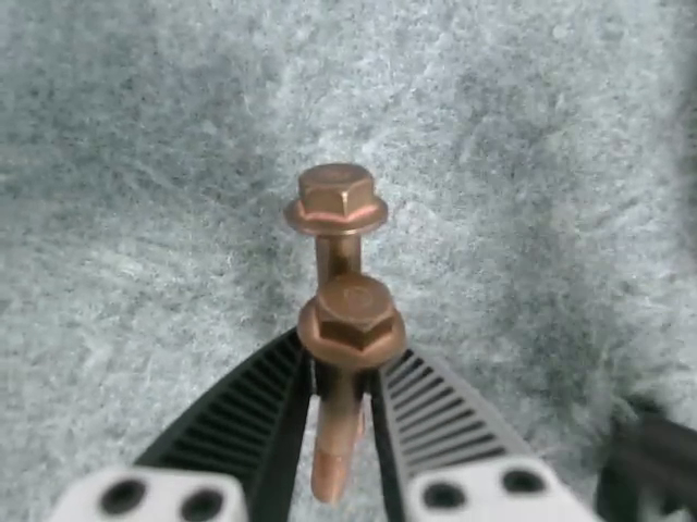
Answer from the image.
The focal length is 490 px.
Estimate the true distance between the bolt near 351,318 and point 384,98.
3.7 inches
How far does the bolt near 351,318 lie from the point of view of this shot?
3.9 inches
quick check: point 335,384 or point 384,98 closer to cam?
Point 335,384
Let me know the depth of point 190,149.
6.5 inches
